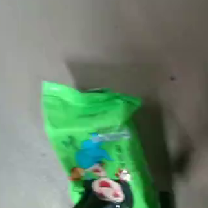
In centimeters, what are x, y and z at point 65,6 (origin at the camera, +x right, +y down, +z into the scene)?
(-2.3, -5.8, 15.6)

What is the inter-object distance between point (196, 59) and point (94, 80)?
0.07 meters

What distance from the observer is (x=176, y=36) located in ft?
0.48

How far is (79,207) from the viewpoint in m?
0.13

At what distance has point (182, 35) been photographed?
0.15 meters

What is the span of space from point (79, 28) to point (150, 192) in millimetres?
107

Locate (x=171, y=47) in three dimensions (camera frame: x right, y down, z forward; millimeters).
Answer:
(41, -34, 149)

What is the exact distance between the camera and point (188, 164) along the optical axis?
16.4 cm

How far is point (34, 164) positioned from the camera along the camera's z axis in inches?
7.33

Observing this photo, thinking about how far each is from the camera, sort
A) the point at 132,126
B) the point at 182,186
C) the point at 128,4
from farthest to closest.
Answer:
the point at 182,186 → the point at 128,4 → the point at 132,126

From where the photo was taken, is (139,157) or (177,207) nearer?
(139,157)

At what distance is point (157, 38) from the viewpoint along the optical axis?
0.492 ft

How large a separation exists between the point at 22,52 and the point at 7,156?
0.07 metres

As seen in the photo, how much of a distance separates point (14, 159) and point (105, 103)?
97 millimetres

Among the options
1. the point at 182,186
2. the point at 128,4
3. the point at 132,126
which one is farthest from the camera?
the point at 182,186

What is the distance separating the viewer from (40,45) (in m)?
0.17

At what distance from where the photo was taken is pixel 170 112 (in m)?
0.16

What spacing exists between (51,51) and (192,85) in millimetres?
91

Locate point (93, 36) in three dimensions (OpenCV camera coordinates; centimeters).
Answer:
(-0.6, -4.1, 15.7)

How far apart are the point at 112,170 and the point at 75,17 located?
0.09 metres

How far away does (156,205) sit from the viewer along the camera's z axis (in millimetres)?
144

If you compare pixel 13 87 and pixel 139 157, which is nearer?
pixel 139 157

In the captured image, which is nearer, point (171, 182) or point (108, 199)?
point (108, 199)
